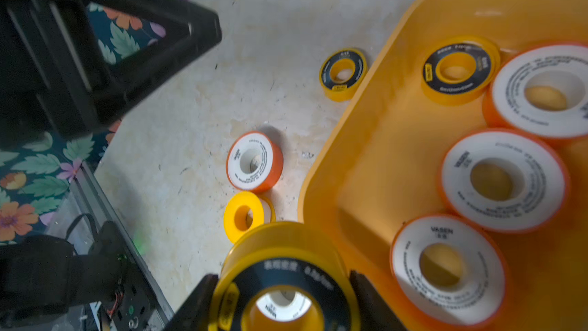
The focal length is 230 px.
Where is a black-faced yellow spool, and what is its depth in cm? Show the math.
Position in the image: (279, 247)
Edge pixels: (215, 289), (353, 289)
Apparent size = 353 - 215 = 138 px
Actual size ≈ 4.6 cm
Distance = focal length * actual size / apparent size = 230 * 4.6 / 138 = 7.7 cm
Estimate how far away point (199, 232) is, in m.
0.313
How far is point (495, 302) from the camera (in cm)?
14.6
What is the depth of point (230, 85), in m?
0.359
